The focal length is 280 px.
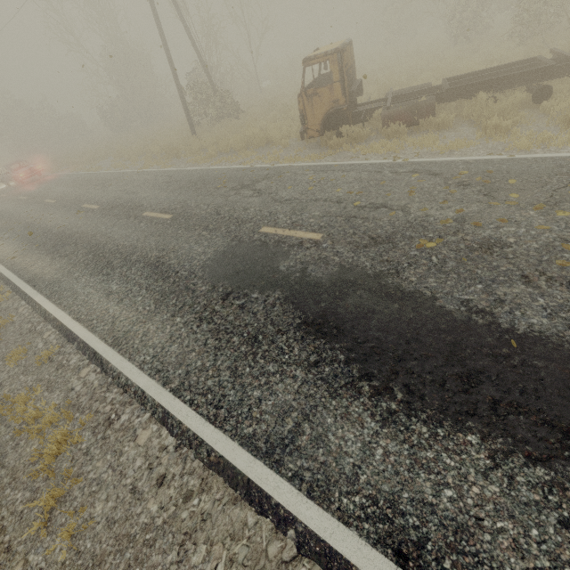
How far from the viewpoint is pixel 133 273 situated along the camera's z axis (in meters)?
6.37

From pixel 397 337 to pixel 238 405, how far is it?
2.05m

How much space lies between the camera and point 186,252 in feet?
20.9

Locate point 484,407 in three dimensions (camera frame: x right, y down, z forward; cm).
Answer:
(183, 113, 262)

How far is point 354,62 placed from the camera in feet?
32.8

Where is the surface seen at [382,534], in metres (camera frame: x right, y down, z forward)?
(0.76, 1.96, 2.23)

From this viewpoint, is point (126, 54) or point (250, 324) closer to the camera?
point (250, 324)

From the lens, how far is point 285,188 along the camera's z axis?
299 inches

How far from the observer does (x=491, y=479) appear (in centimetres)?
226

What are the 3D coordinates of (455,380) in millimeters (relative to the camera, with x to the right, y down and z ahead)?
(1709, 959, 2855)

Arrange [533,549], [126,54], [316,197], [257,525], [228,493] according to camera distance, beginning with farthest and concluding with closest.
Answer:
[126,54], [316,197], [228,493], [257,525], [533,549]

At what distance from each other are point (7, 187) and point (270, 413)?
30529mm

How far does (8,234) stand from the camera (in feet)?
39.0

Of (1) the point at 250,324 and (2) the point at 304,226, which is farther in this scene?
(2) the point at 304,226

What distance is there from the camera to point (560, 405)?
2467 mm

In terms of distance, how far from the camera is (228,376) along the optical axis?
3.69 meters

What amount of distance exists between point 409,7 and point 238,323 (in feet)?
104

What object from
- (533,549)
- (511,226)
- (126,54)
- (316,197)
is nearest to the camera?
(533,549)

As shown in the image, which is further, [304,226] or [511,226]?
[304,226]

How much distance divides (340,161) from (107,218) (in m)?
7.92

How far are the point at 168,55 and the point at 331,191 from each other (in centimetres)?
1436

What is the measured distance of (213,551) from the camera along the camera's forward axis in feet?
8.45
